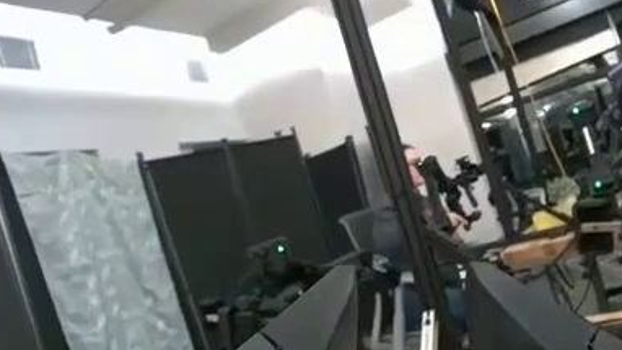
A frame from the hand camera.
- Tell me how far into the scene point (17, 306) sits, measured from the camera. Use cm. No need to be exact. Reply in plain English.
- Looks like 213 cm.
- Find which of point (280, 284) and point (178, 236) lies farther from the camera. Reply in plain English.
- Point (178, 236), I'd say.
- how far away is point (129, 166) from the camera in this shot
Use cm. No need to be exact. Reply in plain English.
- 278 cm or so.
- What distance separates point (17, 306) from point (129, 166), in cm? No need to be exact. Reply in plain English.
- Somewhere around 88 cm.
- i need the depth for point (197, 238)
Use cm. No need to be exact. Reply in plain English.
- The depth is 291 cm.
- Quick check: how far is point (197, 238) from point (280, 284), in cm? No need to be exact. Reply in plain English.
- Close to 208 cm.
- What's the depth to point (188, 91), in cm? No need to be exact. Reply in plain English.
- That's 436 cm.
